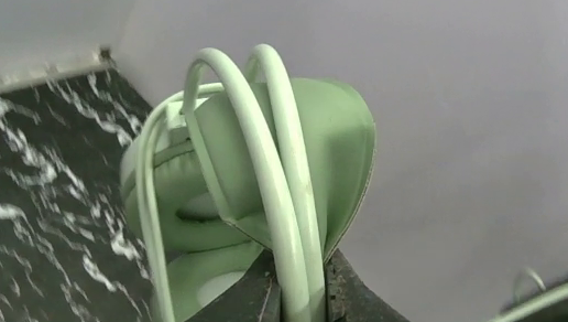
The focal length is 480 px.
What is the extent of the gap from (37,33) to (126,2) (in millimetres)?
162

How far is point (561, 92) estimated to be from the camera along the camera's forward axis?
56.7cm

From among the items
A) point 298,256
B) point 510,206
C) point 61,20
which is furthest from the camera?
point 61,20

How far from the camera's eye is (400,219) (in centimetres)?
72.8

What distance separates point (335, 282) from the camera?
10.7 cm

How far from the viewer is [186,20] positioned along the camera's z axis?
2.644 feet

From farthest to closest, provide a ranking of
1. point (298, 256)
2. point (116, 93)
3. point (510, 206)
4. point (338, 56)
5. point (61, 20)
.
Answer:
point (116, 93) → point (61, 20) → point (338, 56) → point (510, 206) → point (298, 256)

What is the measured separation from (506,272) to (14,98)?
0.753 metres

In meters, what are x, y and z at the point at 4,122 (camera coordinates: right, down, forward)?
(-0.374, -0.050, 0.663)

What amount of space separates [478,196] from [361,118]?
59.2cm

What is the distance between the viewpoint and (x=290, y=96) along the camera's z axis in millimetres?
120

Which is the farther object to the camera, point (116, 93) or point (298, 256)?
point (116, 93)

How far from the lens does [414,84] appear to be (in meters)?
0.655

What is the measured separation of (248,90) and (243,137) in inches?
0.44

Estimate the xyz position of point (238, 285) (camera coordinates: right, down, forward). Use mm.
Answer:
(-10, 28, 106)

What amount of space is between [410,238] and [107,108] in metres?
0.524

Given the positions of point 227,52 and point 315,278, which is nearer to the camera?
point 315,278

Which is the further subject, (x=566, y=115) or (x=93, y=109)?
(x=93, y=109)

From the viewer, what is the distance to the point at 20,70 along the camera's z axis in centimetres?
73.6

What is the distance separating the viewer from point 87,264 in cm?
58.5

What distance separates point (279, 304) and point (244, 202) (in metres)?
0.027

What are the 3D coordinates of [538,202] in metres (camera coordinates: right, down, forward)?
(0.346, 0.056, 0.620)

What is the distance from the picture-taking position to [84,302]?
0.549m
